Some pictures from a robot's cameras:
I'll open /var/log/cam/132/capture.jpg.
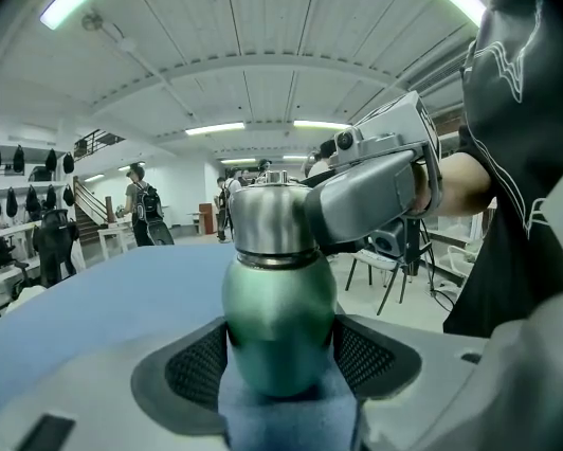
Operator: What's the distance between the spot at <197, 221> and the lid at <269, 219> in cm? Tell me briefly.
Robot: About 516cm.
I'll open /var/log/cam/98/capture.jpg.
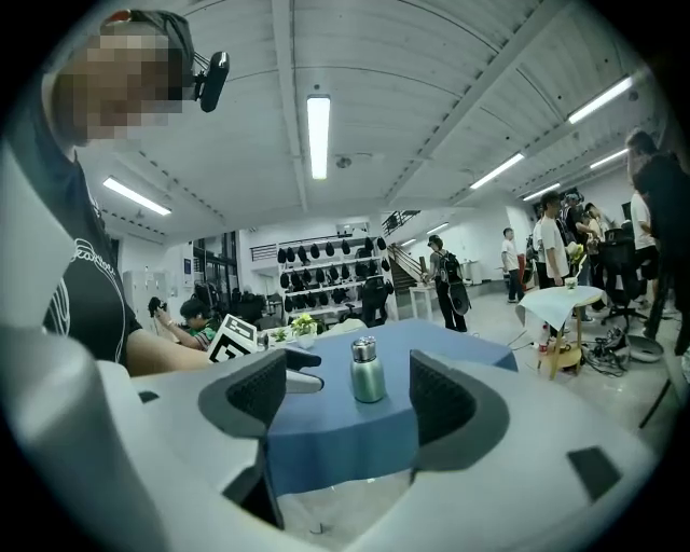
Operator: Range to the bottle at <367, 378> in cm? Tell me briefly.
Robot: 30cm, roughly.
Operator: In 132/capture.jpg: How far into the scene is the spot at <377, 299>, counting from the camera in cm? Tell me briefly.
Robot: Depth: 134cm.
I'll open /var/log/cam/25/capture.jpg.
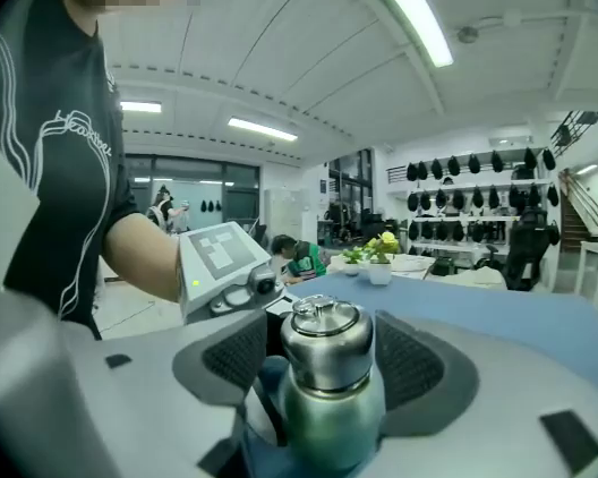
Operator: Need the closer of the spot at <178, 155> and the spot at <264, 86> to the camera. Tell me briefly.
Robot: The closer one is the spot at <264, 86>.
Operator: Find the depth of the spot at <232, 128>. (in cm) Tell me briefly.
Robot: Roughly 288cm from the viewpoint.
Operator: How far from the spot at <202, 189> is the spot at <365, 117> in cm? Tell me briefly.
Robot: ~382cm
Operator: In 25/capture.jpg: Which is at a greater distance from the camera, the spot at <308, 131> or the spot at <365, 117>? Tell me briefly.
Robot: The farther one is the spot at <308, 131>.
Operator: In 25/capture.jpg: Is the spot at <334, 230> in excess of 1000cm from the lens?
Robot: no
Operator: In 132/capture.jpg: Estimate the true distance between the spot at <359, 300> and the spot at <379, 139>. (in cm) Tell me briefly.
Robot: I get 162cm.
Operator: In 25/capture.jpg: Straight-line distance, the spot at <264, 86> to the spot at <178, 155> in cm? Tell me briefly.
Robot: That's roughly 270cm.
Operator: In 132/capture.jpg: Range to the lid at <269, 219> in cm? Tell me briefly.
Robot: Somewhere near 9cm.
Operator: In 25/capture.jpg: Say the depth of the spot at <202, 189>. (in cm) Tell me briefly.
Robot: 374cm or so.
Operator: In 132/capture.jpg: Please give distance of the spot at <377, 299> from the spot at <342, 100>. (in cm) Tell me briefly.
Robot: It's about 331cm.
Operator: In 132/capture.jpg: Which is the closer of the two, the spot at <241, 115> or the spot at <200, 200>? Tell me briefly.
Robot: The spot at <241, 115> is the nearer one.
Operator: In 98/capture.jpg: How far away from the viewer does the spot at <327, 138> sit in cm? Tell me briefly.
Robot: Its depth is about 135cm.
